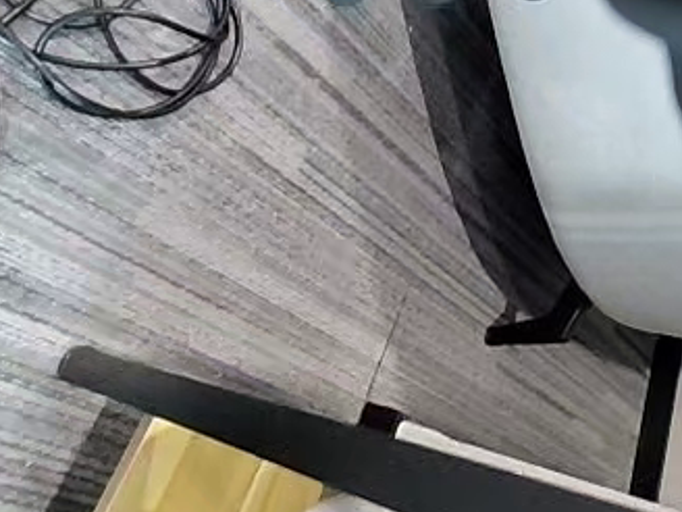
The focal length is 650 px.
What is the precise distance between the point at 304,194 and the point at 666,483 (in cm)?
78.7

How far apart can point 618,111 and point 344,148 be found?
27.1 cm

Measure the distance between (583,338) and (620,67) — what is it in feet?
1.784

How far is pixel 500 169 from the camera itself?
0.846m

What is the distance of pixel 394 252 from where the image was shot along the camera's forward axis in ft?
2.344

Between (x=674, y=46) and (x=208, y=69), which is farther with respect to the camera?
(x=208, y=69)

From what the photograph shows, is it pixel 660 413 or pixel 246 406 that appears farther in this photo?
pixel 660 413

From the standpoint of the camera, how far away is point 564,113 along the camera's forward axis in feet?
1.918

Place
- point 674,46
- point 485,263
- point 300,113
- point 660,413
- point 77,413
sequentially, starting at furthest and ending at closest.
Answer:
point 660,413
point 485,263
point 300,113
point 77,413
point 674,46

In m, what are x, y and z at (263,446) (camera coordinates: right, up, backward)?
(-0.032, -0.079, -0.285)

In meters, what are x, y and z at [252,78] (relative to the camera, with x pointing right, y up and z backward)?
(-0.081, 0.165, -0.600)

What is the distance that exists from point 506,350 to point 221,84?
1.642 feet

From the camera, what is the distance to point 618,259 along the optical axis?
633 millimetres

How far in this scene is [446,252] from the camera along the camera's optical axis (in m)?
0.774

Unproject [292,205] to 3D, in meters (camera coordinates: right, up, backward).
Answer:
(-0.046, 0.050, -0.626)

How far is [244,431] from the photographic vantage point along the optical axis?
0.980 feet

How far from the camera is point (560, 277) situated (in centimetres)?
93.6

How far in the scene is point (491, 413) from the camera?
2.701 feet

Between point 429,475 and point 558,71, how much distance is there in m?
0.459

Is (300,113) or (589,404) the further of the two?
(589,404)

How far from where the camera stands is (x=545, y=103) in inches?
23.42

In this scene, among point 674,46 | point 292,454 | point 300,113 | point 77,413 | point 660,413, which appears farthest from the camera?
point 660,413

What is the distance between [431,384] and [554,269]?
0.300m
